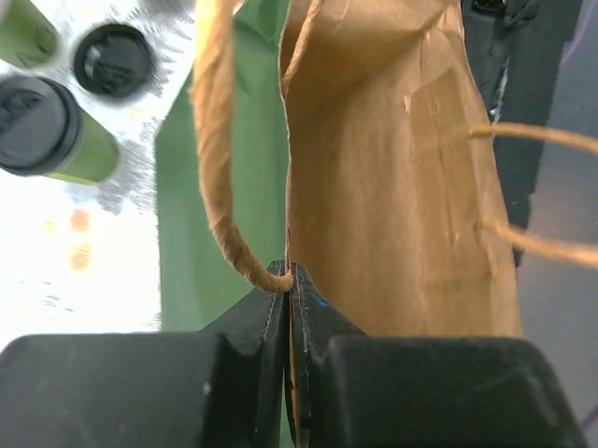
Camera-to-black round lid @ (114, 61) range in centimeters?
42.6

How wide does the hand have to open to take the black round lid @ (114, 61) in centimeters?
8.9

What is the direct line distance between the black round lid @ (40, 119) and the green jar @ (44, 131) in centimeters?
1.2

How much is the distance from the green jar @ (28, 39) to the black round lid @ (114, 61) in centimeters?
8.3

